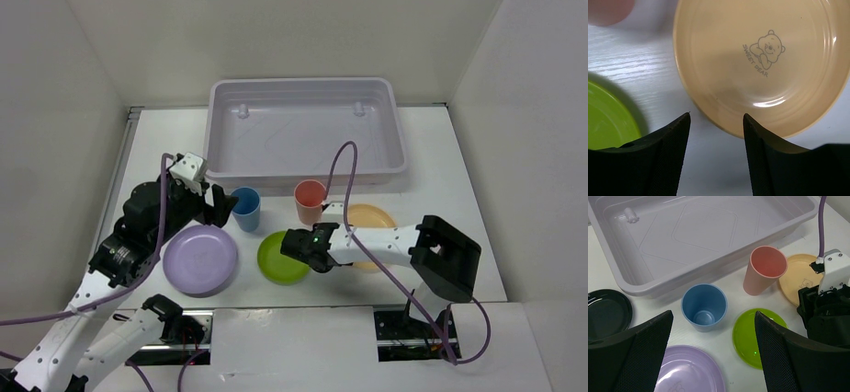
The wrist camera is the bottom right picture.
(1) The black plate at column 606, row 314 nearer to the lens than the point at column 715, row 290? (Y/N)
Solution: N
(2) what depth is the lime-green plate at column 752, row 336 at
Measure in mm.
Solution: Approximately 410 millimetres
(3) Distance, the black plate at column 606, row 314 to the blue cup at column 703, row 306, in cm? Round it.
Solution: Approximately 24 centimetres
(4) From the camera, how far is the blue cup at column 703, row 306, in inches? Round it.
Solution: Approximately 16 inches
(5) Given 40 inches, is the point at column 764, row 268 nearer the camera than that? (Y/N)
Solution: Y
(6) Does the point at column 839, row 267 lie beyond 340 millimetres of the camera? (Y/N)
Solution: N
